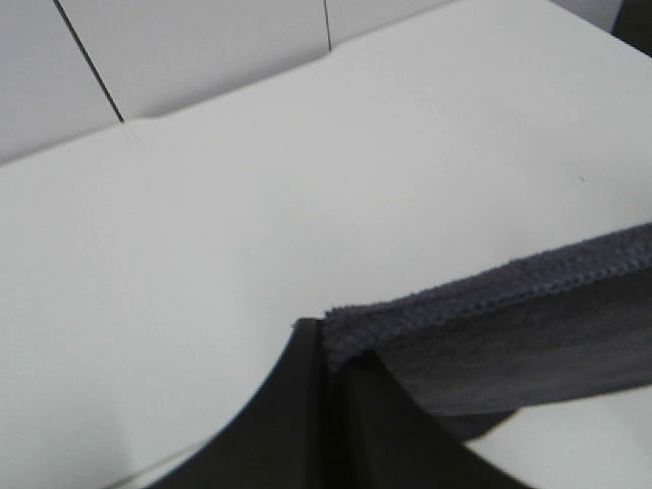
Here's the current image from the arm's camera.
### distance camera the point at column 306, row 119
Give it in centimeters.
84 cm

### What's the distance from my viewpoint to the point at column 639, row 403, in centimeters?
49 cm

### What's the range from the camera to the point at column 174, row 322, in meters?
0.62 m

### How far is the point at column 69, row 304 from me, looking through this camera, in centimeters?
66 cm

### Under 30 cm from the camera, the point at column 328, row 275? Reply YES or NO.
NO

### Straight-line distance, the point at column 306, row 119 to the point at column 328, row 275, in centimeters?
32 cm

